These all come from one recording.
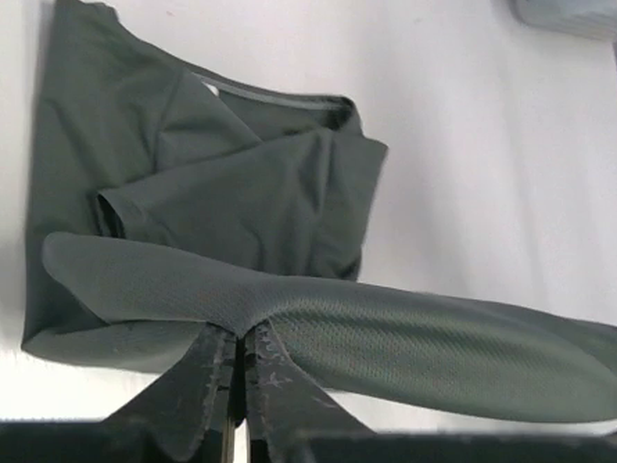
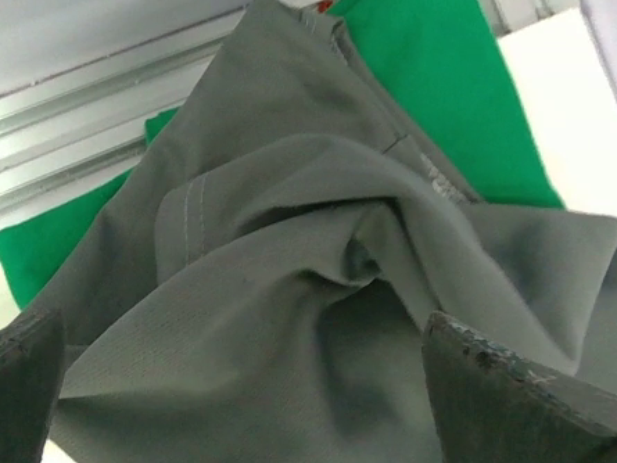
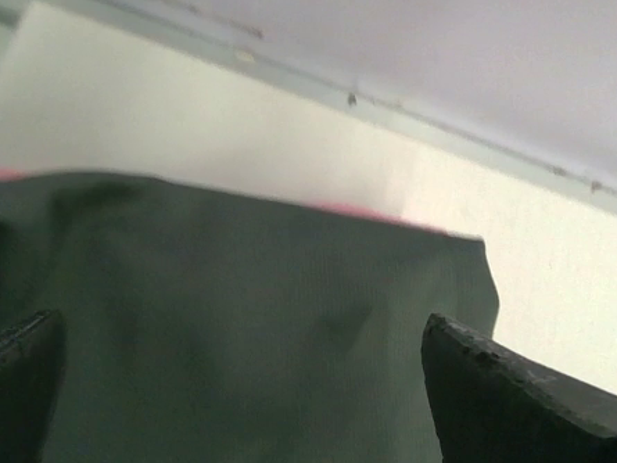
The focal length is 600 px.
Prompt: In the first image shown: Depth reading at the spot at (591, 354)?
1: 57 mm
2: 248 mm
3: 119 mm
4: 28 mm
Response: 2

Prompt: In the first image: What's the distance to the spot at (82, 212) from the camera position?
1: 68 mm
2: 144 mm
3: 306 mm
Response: 3

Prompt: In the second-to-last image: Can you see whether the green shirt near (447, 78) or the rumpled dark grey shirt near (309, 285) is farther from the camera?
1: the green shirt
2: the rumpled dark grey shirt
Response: 1

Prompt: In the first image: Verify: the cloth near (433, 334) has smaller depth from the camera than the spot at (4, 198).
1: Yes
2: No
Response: 1

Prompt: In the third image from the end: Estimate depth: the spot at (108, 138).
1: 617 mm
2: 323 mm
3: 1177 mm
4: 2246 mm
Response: 2

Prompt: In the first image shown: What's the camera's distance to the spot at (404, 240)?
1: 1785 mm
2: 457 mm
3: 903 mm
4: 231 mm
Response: 2

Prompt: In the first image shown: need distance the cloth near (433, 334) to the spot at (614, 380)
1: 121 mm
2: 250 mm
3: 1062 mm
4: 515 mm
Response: 1

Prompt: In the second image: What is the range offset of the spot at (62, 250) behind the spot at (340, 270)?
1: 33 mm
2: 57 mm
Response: 1

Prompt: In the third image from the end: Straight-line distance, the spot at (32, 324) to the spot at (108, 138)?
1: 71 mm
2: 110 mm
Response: 2

